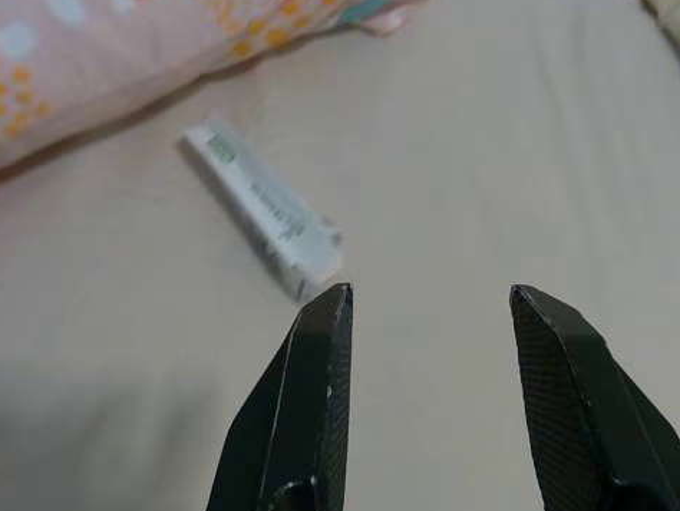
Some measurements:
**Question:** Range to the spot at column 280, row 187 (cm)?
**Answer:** Approx. 37 centimetres.

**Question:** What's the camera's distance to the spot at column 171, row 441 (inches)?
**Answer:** Approx. 13 inches.

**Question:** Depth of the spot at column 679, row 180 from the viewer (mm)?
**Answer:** Approx. 505 millimetres.

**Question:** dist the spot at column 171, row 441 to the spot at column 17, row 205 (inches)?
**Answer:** Approx. 7 inches.

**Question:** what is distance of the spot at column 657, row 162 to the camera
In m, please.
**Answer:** Approx. 0.51 metres.

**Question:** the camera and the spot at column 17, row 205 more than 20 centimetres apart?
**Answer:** Yes.

